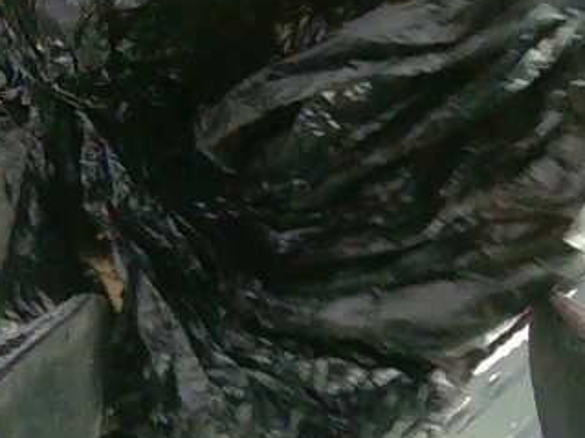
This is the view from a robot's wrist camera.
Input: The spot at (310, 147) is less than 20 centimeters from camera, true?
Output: yes
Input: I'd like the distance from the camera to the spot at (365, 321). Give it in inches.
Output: 4.7 inches
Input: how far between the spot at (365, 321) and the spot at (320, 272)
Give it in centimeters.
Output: 1.0 centimeters
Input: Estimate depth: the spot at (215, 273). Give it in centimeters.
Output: 12.8 centimeters
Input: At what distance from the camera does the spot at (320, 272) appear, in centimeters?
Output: 12.3 centimeters
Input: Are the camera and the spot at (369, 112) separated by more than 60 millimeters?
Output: yes
